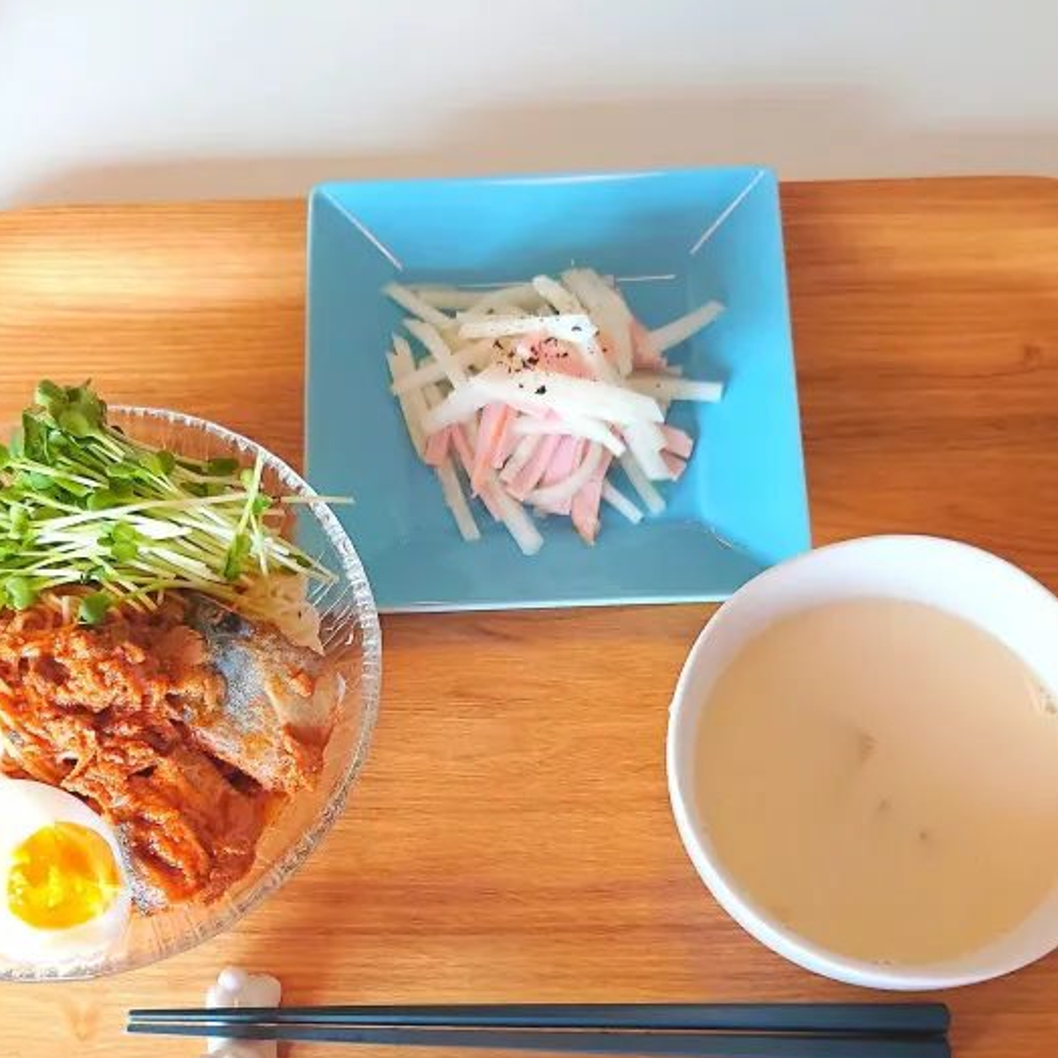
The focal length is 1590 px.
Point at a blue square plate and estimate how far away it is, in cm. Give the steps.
Location: (659, 285)
Opposite edges: (307, 346), (796, 410)
Apparent size = sqrt((796 - 307)**2 + (410 - 346)**2) = 493 px
Real size ~ 15.2 cm
Depth = focal length * real size / apparent size = 1590 * 15.2 / 493 = 49.0 cm
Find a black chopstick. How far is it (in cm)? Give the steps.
Location: (602, 1040)
Opposite edges: (130, 1028), (947, 1052)
Apparent size = sqrt((947 - 130)**2 + (1052 - 1028)**2) = 817 px
Real size ~ 22.0 cm
Depth = focal length * real size / apparent size = 1590 * 22.0 / 817 = 42.8 cm
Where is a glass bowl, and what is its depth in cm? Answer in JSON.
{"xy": [160, 929], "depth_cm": 42.2}
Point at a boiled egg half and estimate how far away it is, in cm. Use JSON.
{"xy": [37, 873], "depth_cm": 40.2}
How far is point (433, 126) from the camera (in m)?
0.561
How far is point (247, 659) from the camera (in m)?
0.440
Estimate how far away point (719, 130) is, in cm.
55.8
